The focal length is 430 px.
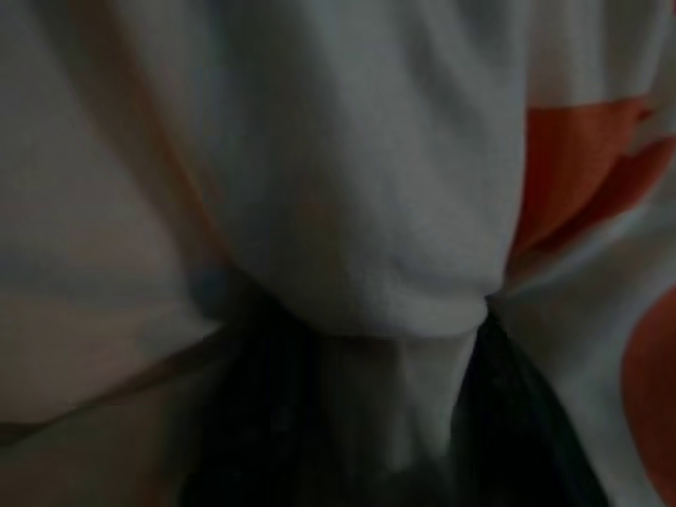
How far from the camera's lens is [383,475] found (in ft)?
0.23

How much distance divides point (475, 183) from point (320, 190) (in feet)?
0.08

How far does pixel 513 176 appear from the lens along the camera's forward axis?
65 mm

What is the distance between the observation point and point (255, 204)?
2.55 inches

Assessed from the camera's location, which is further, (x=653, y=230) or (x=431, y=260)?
(x=653, y=230)

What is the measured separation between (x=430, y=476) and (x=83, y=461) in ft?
0.20

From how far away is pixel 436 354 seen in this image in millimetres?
70

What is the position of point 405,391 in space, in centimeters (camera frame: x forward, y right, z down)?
(6.9, 1.0, 2.2)

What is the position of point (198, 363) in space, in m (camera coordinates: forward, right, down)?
(0.083, -0.028, 0.021)

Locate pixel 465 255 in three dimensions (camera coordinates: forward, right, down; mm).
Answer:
(67, 19, 0)

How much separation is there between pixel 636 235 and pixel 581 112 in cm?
3.1

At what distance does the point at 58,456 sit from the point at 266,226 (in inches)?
2.22

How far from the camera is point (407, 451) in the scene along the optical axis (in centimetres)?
7.0

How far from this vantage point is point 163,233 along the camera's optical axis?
0.233ft

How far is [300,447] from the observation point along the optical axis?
71 mm

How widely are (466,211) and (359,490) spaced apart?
0.161 ft

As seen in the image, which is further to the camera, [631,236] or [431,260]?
[631,236]

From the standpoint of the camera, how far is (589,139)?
0.07m

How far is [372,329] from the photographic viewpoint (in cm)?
6.8

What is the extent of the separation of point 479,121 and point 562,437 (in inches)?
1.93
